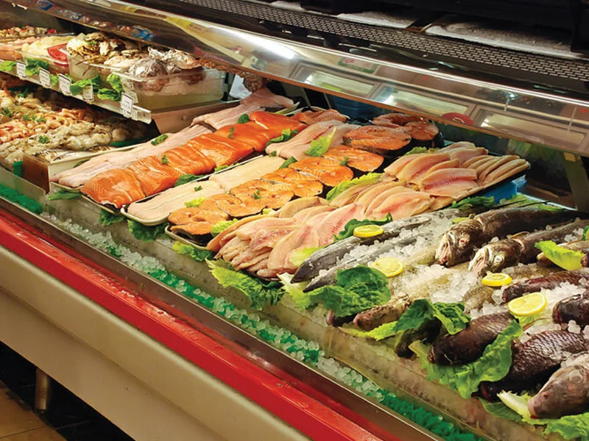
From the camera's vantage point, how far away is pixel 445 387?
2162mm

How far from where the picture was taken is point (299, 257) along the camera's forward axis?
2682 mm

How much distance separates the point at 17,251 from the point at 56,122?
122cm

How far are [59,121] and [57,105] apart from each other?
0.58 metres

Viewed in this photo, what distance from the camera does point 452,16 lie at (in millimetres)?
2428

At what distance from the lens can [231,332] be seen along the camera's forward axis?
2.74 meters

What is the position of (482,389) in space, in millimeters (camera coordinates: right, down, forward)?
(511, 461, 2027)

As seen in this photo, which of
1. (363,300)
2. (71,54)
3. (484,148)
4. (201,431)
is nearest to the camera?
(363,300)

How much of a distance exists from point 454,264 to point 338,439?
2.34 ft

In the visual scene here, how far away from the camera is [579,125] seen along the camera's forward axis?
1731 mm

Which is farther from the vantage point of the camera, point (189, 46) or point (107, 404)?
point (107, 404)

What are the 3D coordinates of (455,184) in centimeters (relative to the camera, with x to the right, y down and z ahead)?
(68, -15, 316)

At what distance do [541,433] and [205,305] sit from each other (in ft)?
4.53

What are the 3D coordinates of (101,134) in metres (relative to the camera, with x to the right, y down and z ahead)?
(-1.15, -0.52, 4.45)

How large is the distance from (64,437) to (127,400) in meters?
0.83

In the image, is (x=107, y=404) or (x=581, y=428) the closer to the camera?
(x=581, y=428)

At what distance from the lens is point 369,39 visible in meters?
2.33

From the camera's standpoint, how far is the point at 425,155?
135 inches

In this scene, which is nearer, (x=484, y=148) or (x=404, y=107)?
(x=404, y=107)

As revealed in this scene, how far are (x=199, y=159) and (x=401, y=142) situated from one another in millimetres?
1026

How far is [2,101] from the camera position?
209 inches

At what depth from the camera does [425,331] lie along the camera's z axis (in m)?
2.23

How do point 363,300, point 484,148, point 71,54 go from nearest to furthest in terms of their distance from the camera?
point 363,300 < point 484,148 < point 71,54
